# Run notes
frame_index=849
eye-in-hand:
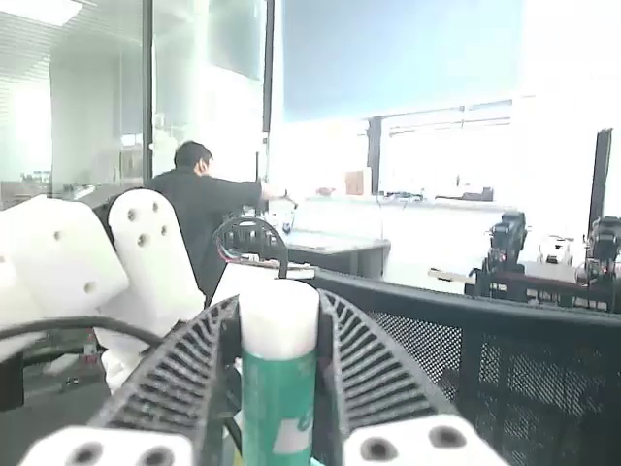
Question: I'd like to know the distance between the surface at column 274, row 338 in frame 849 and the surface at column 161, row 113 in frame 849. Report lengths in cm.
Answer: 271 cm.

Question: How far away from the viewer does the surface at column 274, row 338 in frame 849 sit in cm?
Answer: 11 cm.

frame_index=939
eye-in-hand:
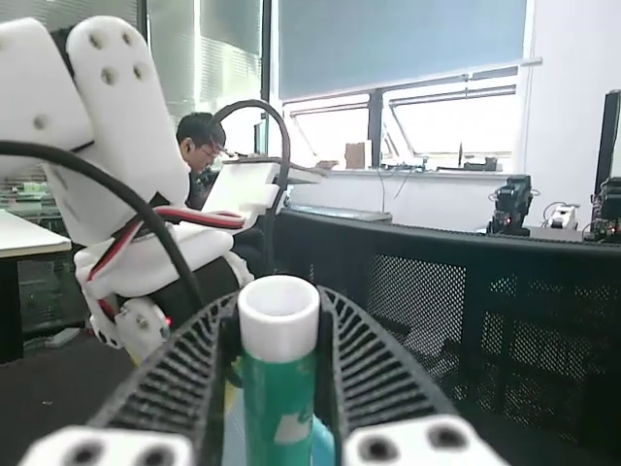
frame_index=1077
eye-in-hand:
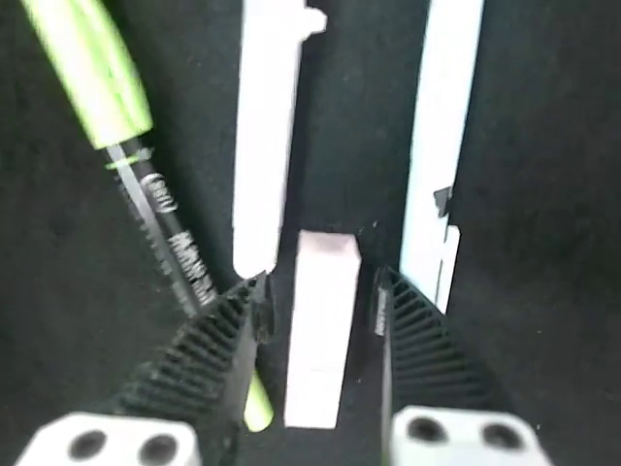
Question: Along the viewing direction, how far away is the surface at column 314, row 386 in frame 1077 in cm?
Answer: 13 cm.

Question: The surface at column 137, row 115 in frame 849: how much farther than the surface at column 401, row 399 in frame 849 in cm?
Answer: 238 cm.

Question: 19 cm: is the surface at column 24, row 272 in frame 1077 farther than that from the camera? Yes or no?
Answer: No.

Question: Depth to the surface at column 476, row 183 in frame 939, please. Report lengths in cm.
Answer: 261 cm.

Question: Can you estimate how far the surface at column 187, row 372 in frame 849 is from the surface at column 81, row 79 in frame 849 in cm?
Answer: 259 cm.

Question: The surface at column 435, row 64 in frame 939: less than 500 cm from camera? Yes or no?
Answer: Yes.

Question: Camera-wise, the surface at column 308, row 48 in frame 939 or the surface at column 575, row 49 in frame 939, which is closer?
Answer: The surface at column 575, row 49 in frame 939.

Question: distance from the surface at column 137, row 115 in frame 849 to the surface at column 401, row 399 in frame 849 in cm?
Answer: 265 cm.

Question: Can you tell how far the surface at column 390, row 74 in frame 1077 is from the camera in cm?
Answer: 11 cm.

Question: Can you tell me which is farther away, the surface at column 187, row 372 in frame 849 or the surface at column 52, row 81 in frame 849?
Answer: The surface at column 52, row 81 in frame 849.

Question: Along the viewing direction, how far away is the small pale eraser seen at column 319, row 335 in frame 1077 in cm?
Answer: 12 cm.

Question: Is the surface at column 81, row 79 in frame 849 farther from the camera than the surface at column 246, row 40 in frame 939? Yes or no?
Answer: No.

